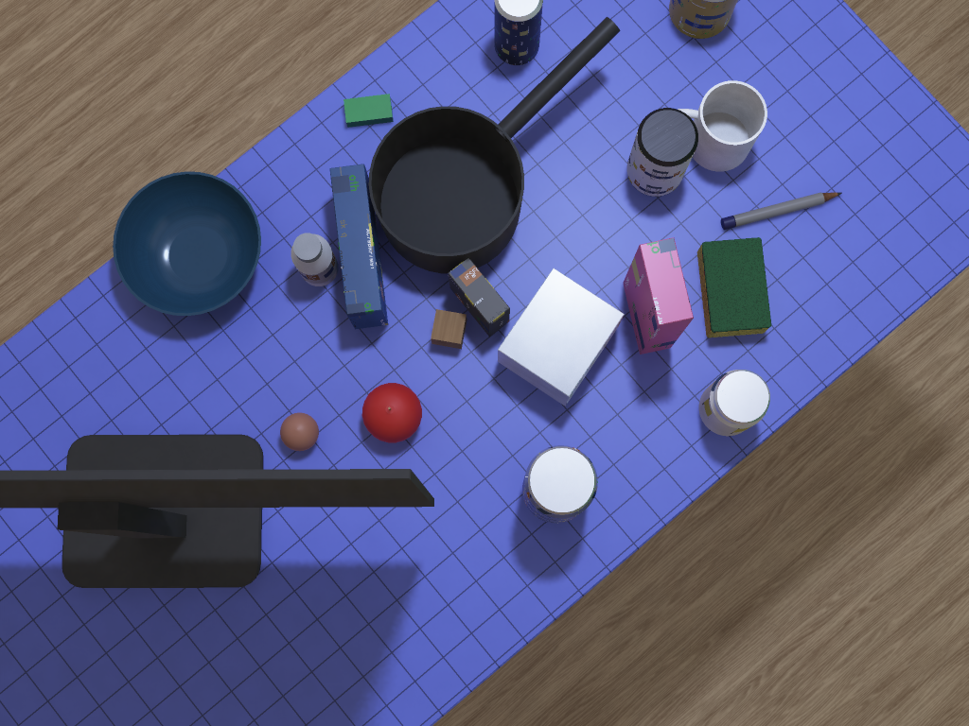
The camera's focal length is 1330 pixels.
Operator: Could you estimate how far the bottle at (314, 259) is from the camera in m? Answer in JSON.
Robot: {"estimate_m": 1.44}
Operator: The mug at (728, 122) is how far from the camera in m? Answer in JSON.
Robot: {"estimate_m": 1.55}
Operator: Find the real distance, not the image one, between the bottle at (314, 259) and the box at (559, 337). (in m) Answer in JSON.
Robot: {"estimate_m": 0.28}
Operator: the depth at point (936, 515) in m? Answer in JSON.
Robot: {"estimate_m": 2.40}
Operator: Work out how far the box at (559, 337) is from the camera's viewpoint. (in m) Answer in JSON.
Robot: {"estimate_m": 1.43}
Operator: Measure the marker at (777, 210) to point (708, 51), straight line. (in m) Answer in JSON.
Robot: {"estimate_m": 0.21}
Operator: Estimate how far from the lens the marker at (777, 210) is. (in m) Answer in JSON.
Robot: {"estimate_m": 1.52}
